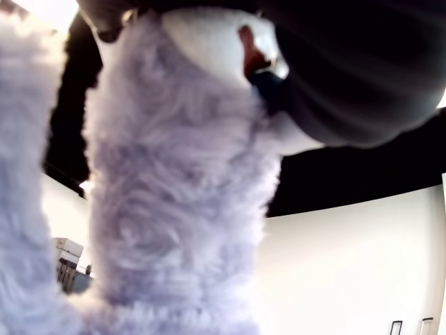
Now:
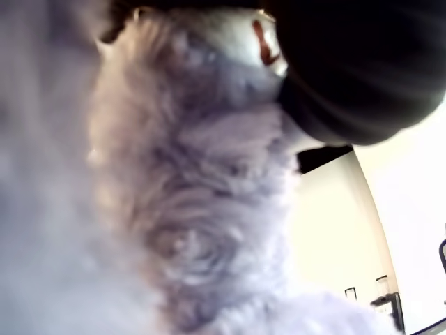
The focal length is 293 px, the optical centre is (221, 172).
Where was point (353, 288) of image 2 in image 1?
[401, 322]
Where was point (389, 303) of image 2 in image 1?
out of view
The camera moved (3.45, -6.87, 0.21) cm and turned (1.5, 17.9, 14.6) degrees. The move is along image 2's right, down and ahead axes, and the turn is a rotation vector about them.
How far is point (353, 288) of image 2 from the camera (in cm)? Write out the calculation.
In image 1: (401, 322)
Lens distortion: too large to triangulate
Depth by eye ≈ 300.9 cm
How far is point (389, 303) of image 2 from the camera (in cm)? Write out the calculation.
In image 1: out of view, so can't triangulate
Depth by eye ≈ 259.6 cm
